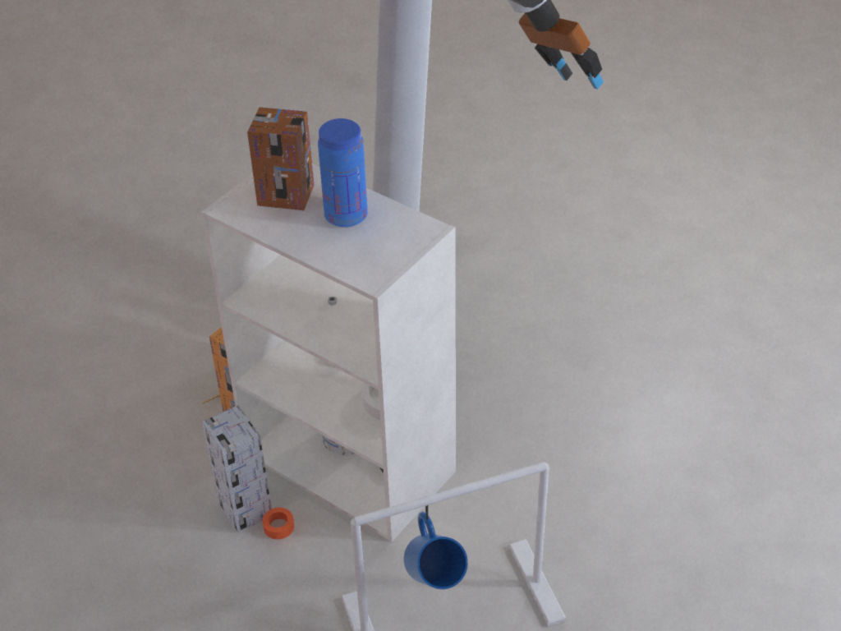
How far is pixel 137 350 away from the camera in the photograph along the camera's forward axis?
248.5 cm

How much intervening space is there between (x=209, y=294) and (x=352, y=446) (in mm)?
669

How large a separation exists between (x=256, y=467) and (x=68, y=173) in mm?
1094

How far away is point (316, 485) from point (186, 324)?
492mm

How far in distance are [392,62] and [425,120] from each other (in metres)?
0.980

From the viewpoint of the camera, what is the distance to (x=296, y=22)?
3.325 meters

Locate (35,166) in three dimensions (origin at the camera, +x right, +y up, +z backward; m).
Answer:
(-0.853, 0.330, -2.910)

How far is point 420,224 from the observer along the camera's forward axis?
6.190ft

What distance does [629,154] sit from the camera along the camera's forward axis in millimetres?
2898

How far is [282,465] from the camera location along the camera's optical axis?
7.425 ft

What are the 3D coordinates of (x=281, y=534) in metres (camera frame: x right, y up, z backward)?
(-0.228, -0.359, -2.152)

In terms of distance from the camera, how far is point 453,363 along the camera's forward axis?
206.7cm

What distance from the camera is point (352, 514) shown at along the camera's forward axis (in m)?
2.183

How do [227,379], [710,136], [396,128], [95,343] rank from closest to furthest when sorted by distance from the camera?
1. [396,128]
2. [227,379]
3. [95,343]
4. [710,136]

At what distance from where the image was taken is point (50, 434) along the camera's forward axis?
233.7 cm

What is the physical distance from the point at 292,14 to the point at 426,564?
1.846 metres

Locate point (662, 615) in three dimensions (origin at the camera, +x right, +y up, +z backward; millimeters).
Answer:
(376, -466, -2039)

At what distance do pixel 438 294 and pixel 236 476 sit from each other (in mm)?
455

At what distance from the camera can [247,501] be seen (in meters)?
2.135

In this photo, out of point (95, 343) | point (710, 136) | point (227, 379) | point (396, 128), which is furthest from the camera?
point (710, 136)

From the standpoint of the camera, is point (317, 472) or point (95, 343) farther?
point (95, 343)

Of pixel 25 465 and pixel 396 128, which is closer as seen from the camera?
pixel 396 128

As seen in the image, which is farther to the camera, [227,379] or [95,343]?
[95,343]
